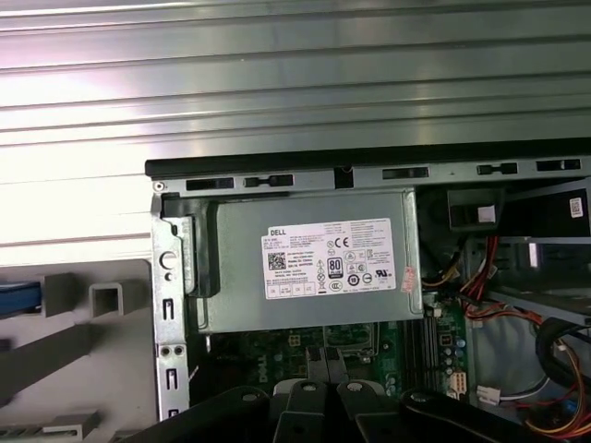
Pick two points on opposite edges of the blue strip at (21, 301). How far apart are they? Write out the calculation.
Physical size ≈ 2.6 cm
Edges: (21, 282), (21, 314)
Size in the image = 314 − 282 = 32 px
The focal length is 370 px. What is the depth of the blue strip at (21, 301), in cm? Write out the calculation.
Depth = focal length × physical size ÷ size in the image = 370 × 2.6 ÷ 32 = 30.1 cm
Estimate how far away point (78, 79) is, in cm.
37.6
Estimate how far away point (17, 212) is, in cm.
37.0
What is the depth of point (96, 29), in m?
0.378
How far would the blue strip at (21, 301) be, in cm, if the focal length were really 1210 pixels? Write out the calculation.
Depth = focal length × physical size ÷ size in the image = 1210 × 2.6 ÷ 32 = 98.3 cm
